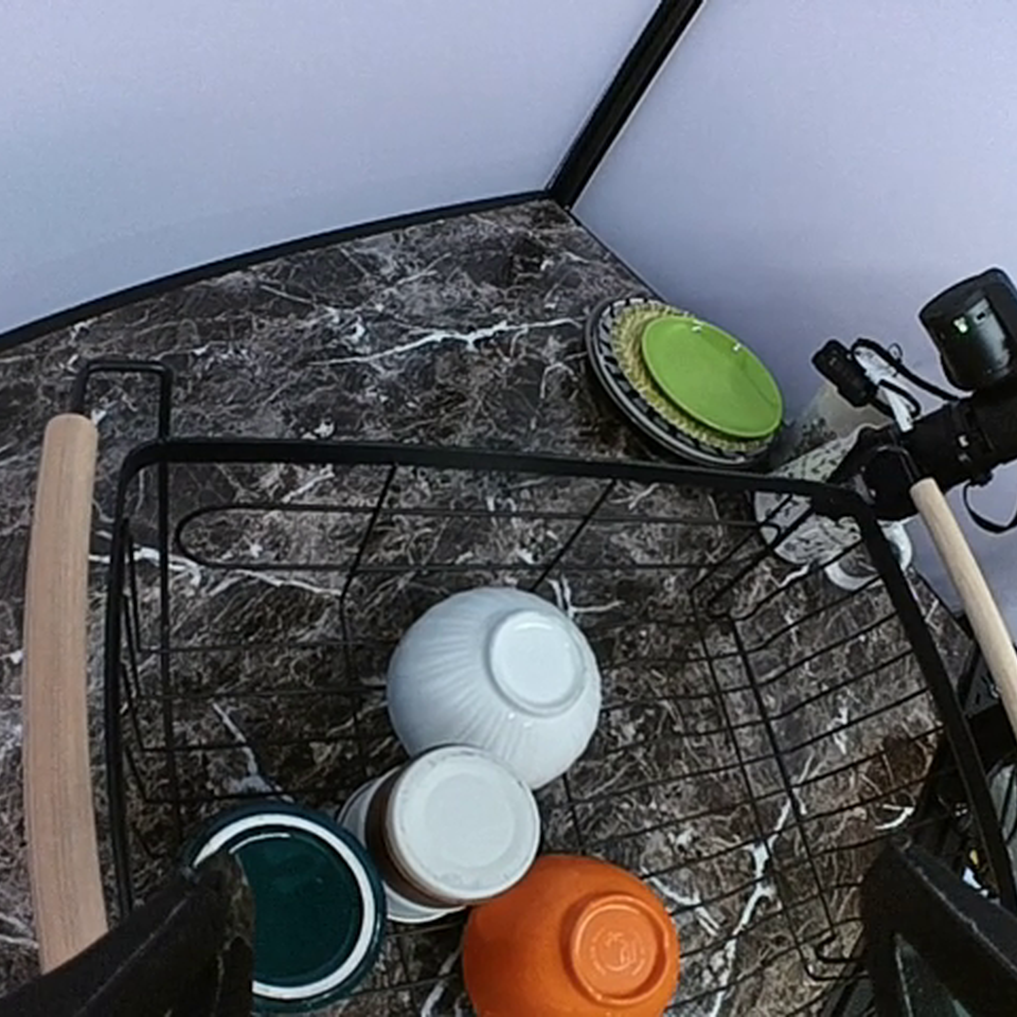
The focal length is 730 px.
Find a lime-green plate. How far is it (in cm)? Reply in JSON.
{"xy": [710, 376], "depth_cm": 65.9}
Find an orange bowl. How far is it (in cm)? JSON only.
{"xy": [577, 941], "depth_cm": 28.6}
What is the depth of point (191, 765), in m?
0.33
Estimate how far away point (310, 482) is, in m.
0.45
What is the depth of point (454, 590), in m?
0.46
